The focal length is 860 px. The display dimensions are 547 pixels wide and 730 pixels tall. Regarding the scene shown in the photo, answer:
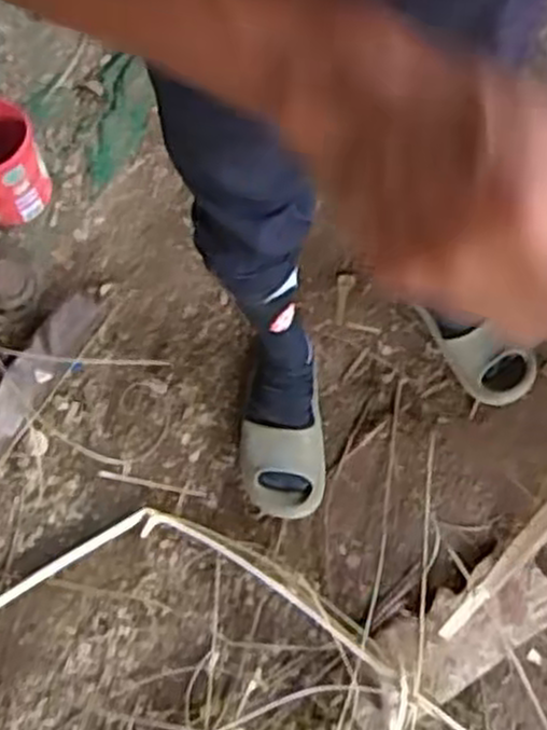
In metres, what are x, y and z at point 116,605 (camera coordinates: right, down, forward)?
(-0.207, 0.309, 1.155)

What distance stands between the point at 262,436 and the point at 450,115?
0.909m

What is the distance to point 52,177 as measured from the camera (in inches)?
53.36

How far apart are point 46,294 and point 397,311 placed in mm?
530

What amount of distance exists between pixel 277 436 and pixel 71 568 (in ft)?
1.068

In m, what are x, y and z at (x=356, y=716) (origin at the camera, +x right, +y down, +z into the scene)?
(0.097, 0.407, 1.059)

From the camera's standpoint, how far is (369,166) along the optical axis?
11.47 inches

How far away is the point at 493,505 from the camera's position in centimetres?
117.1

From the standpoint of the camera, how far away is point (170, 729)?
1.102 m

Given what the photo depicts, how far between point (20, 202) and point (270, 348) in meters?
0.454

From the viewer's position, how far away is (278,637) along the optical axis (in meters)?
1.140

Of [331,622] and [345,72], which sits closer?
[345,72]

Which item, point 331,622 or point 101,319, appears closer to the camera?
point 331,622

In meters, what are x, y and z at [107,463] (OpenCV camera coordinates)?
(-0.234, 0.132, 1.216)

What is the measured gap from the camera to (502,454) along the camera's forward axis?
1.191m

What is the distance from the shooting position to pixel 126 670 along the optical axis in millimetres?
1134

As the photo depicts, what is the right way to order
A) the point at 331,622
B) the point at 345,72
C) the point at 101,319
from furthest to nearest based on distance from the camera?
the point at 101,319, the point at 331,622, the point at 345,72

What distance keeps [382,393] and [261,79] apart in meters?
0.965

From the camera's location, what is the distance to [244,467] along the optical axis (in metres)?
1.159

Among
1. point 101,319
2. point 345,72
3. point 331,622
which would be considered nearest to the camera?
point 345,72

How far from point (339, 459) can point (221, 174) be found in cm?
56.2

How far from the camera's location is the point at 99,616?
3.781ft
